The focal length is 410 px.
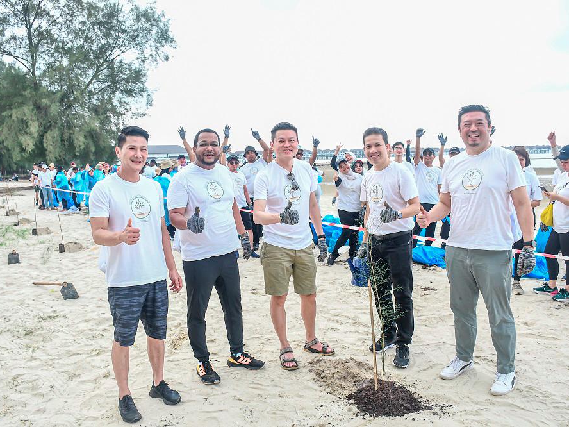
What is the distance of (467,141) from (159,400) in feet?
10.6

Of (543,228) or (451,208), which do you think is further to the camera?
(543,228)

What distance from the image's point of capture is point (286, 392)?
11.1ft

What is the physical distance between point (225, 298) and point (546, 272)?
215 inches

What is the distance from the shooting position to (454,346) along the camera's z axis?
4152 mm

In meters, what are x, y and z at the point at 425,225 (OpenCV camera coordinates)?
(1.19, 0.10, 3.46)

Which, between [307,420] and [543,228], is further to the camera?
[543,228]

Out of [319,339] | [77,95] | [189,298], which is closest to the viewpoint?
[189,298]

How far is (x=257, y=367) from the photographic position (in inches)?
148

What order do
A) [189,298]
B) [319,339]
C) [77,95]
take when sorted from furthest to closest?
1. [77,95]
2. [319,339]
3. [189,298]

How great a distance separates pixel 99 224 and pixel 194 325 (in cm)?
124

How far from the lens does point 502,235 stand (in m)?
3.21

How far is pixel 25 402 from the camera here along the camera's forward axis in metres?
3.30

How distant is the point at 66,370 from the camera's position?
3821mm

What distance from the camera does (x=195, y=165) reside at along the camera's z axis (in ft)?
11.8

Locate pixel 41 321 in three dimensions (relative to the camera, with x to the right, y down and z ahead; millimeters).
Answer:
(-2975, 1324, 5000)

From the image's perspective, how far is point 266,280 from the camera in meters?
3.74

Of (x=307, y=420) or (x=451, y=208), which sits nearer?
(x=307, y=420)

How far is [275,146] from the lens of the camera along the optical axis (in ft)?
12.2

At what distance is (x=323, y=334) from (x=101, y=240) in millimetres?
2722

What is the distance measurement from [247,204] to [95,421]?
4889 millimetres

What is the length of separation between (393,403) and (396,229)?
4.88 feet

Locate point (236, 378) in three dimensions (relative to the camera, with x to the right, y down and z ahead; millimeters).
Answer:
(-423, 1461, 3620)
